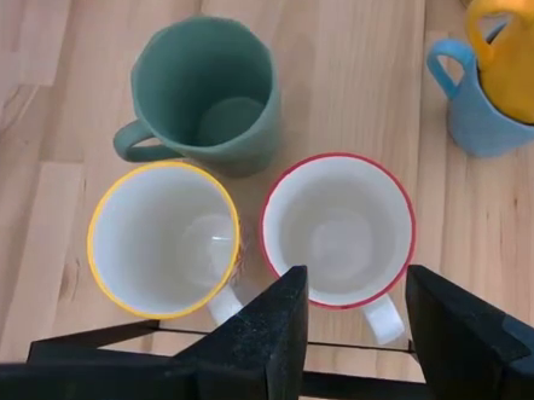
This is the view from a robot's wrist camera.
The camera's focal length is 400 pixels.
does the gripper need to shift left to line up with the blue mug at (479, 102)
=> Nope
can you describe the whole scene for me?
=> a few mugs are sitting on a light wooden surface, seen from above. there's a green one, a white one with a yellow rim, a white one with a red rim, and a blue one with a yellow one stacked in it. black gripper parts show along the bottom edge.
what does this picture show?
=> it shows several colorful mugs on a wooden surface with a black gripper in the foreground.
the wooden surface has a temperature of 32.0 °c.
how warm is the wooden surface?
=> 32.0 °c
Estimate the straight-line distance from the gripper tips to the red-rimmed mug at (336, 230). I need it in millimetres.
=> 209
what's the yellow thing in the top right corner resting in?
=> it's resting in the light blue mug.
